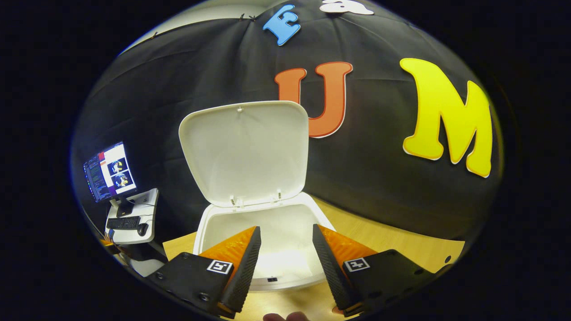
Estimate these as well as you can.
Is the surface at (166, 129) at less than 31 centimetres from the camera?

No

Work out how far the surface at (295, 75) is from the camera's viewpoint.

Roughly 44.8 centimetres

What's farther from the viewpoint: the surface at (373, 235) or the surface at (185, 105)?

The surface at (185, 105)

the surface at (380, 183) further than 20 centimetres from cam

Yes

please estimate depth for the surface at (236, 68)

Roughly 56.3 centimetres

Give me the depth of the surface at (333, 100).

Roughly 38.1 centimetres

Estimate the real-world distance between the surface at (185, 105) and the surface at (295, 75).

Roughly 54.3 centimetres

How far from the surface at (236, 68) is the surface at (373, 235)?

Roughly 103.3 centimetres

